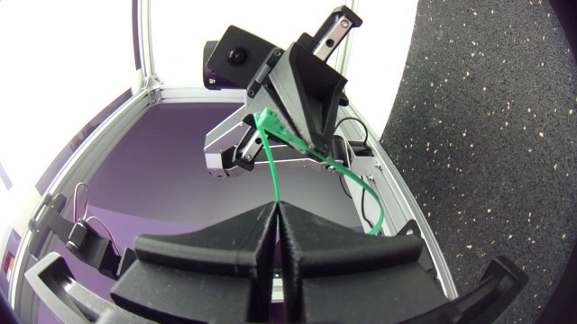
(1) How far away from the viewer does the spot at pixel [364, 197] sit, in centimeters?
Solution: 53.9 centimeters
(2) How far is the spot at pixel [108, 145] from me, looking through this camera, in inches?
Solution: 18.1 inches
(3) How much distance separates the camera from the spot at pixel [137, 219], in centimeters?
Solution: 122.3 centimeters
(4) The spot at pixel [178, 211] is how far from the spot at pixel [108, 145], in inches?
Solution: 39.2 inches
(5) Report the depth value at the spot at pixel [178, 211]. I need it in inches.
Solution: 51.8 inches
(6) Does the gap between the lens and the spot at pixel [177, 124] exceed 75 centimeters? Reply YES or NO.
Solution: YES
